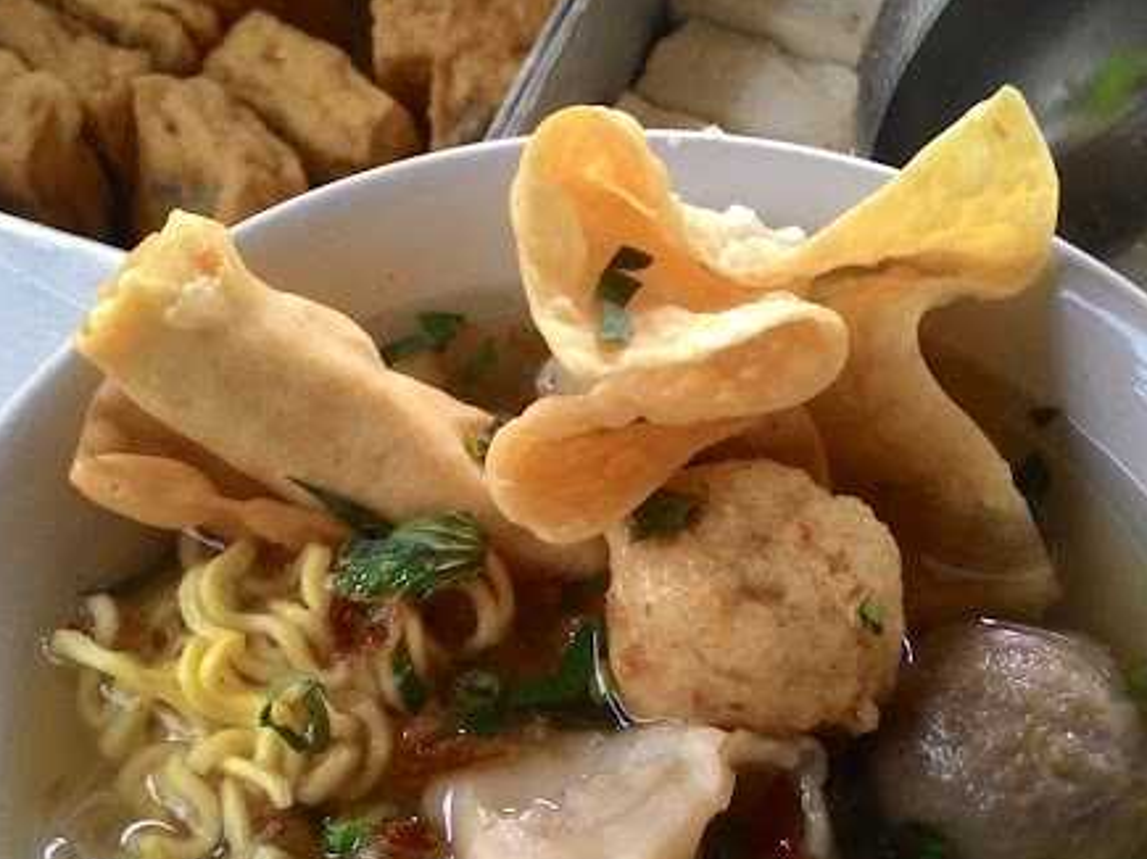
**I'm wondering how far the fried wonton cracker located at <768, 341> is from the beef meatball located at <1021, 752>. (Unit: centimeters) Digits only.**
6.7

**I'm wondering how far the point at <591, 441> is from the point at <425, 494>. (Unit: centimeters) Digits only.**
4.1

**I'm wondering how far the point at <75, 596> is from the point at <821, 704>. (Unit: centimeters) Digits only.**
10.4

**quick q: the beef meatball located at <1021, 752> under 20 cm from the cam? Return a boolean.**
false

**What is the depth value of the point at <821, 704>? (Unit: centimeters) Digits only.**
37.9

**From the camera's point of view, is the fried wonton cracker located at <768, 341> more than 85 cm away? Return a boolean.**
false

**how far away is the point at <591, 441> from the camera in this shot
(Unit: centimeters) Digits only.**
37.1

